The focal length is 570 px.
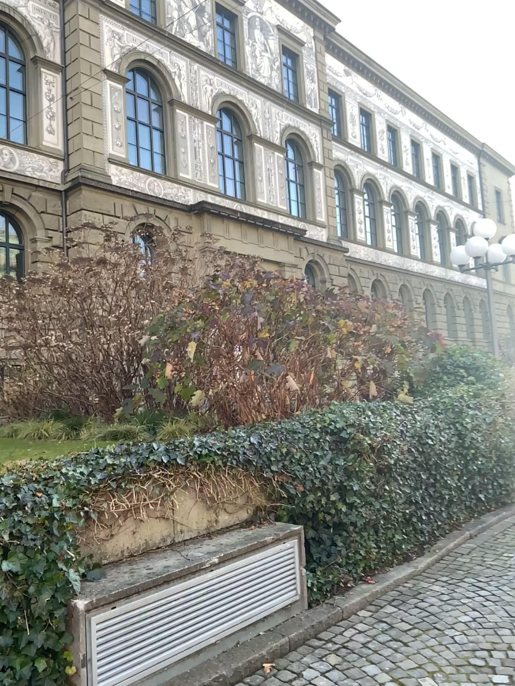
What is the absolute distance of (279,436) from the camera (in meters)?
4.32

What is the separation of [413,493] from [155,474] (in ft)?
8.27

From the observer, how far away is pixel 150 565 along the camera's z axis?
305 cm

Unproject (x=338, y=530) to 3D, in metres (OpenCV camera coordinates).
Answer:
(0.64, 1.53, 4.47)

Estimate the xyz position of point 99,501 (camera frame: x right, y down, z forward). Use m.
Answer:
(-0.87, 0.92, 3.16)

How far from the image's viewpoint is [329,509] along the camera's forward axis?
439cm

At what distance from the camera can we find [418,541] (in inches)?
194

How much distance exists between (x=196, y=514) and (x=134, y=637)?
965mm

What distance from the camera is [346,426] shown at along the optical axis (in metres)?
4.84

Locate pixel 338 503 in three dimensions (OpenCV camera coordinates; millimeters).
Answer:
(627, 1294, 4395)

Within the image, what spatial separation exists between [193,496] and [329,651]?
1.22 meters

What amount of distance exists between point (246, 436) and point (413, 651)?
170 centimetres

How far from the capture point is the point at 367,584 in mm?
4246

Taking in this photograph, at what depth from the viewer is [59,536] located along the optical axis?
273 cm

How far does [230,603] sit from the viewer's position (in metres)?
3.39

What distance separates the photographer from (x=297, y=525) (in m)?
4.20
